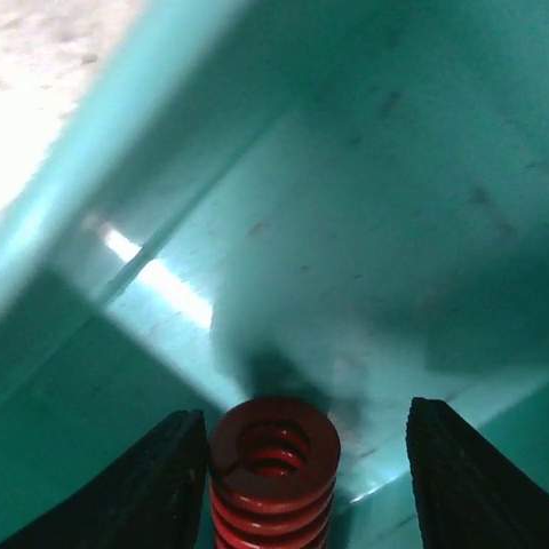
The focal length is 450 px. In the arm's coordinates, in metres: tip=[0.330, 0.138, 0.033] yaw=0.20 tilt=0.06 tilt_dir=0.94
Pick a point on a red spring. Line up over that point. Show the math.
Red spring: pixel (275, 446)
Going straight down, the gripper lands at: (298, 378)
Offset right in the image ≈ -0.006 m
Offset up in the image ≈ -0.013 m
Image right, in the arm's axes = (cos(yaw), sin(yaw)) = (cos(0.20), sin(0.20)) = (0.980, 0.199)
Image up, in the arm's axes = (-sin(yaw), cos(yaw)) = (-0.199, 0.980)
Move = offset right * image right + offset up * image up = -0.006 * (0.980, 0.199) + (-0.013) * (-0.199, 0.980) = (-0.003, -0.014) m
Target = tip + move = (0.330, 0.138) + (-0.003, -0.014) = (0.327, 0.124) m
Distance to move = sqrt((-0.003)^2 + (-0.014)^2) = 0.014 m
Already lined up (within 0.02 m)? 0.014 < 0.02, so yes
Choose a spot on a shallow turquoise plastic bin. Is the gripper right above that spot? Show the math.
Shallow turquoise plastic bin: pixel (359, 206)
Going straight down, the gripper lands at: (298, 378)
Offset right in the image ≈ 0.013 m
Offset up in the image ≈ 0.044 m
Image right, in the arm's axes = (cos(yaw), sin(yaw)) = (cos(0.20), sin(0.20)) = (0.980, 0.199)
Image up, in the arm's axes = (-sin(yaw), cos(yaw)) = (-0.199, 0.980)
Move = offset right * image right + offset up * image up = 0.013 * (0.980, 0.199) + 0.044 * (-0.199, 0.980) = (0.004, 0.046) m
Target = tip + move = (0.330, 0.138) + (0.004, 0.046) = (0.334, 0.184) m
Distance to move = sqrt(0.004^2 + 0.046^2) = 0.046 m
Lined up (within 0.02 m)? 0.046 >= 0.02, so no
